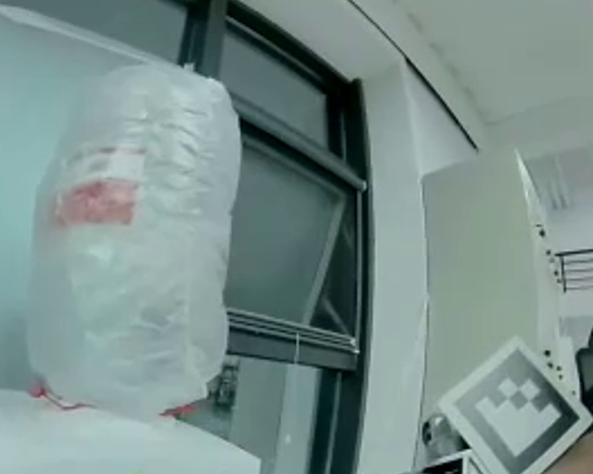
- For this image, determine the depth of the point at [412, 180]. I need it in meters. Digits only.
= 1.92
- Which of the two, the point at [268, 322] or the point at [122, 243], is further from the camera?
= point at [268, 322]
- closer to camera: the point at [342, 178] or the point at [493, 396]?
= point at [493, 396]
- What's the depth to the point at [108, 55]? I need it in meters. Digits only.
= 1.18
